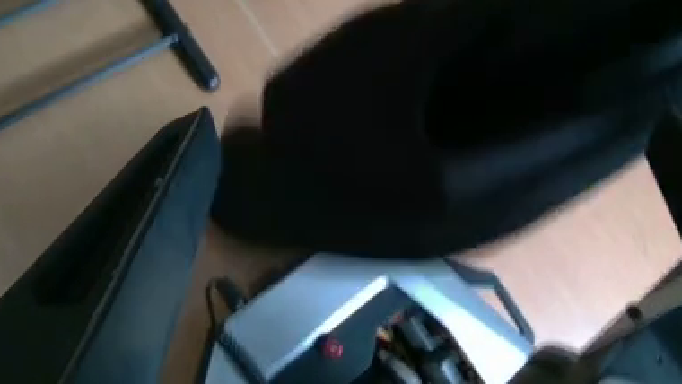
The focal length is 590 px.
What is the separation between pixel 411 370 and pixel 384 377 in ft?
0.192

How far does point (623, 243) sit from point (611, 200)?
0.364 ft

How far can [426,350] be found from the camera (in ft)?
3.504

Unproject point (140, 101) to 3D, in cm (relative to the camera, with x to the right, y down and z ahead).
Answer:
(-38.2, -17.7, 115.5)

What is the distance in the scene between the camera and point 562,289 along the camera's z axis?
52.84 inches

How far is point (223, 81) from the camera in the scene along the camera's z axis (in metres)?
1.206

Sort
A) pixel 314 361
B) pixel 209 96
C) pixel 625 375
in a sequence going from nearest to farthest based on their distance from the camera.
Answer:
pixel 625 375 → pixel 314 361 → pixel 209 96

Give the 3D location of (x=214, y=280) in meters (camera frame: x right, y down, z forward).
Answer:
(-0.223, 0.156, 1.084)

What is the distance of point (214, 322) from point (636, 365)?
745 mm

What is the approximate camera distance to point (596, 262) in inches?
54.40

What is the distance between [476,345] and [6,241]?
83.0cm

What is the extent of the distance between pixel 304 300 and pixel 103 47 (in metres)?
0.621

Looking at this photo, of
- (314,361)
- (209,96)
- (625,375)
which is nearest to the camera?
(625,375)

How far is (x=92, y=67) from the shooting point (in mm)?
1138

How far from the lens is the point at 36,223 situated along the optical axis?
1.073 m

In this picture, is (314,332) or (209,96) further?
(209,96)

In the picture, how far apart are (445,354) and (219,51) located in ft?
2.440

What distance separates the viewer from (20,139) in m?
1.085

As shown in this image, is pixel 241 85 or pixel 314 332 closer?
pixel 314 332

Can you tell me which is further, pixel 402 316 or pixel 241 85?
pixel 241 85

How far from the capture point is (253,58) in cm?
123.3

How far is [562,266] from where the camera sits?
135.1cm

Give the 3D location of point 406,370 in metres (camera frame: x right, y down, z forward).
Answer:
(0.114, 0.306, 1.025)
